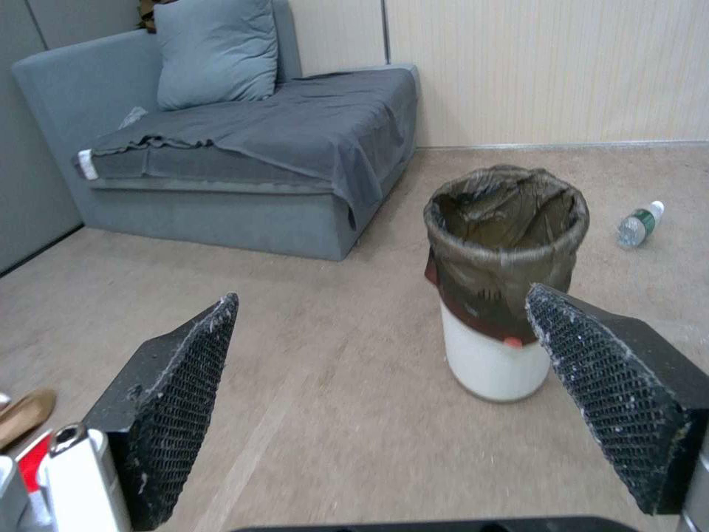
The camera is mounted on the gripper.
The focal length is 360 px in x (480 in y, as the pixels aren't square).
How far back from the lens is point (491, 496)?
Close to 55 cm.
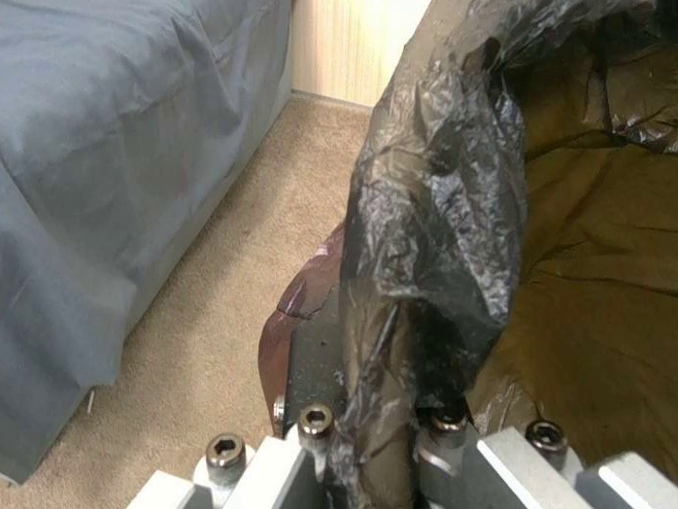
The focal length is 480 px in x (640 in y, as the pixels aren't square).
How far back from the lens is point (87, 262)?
Close to 41 cm.
